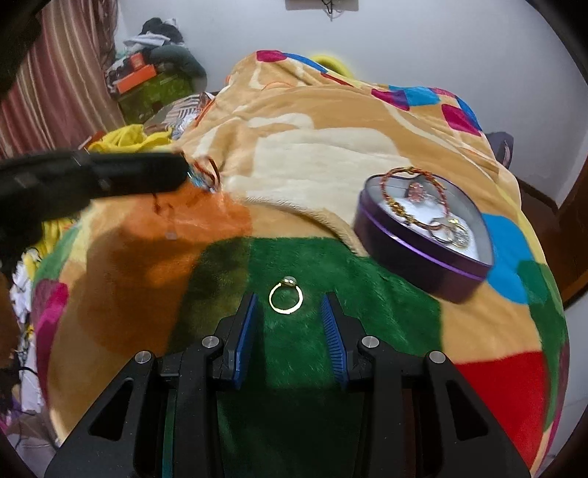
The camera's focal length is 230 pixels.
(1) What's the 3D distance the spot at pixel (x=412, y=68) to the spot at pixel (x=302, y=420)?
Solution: Just about 147.6 cm.
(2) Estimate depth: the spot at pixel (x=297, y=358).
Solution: Close to 10.2 cm.
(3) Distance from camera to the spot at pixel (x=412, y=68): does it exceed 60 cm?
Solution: Yes
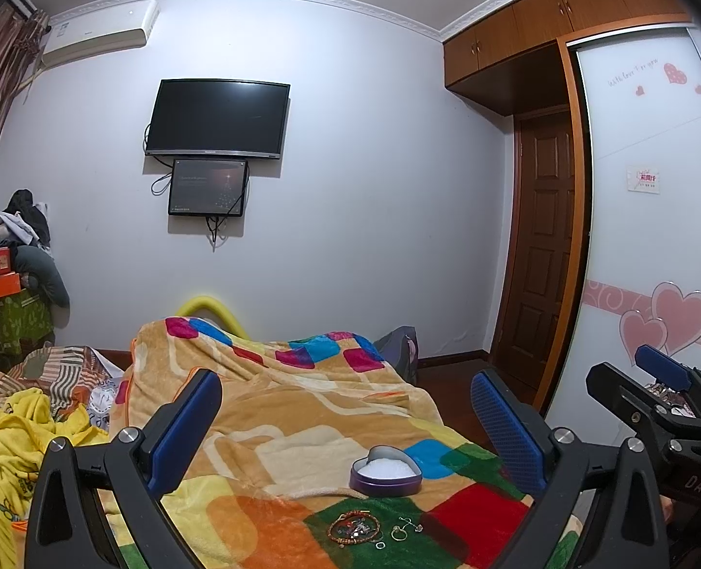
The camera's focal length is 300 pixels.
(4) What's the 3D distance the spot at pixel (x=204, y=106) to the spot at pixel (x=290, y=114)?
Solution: Just about 47.5 cm.
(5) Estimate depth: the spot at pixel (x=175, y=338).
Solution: Close to 70.3 cm.
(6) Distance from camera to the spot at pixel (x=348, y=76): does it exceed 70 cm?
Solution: Yes
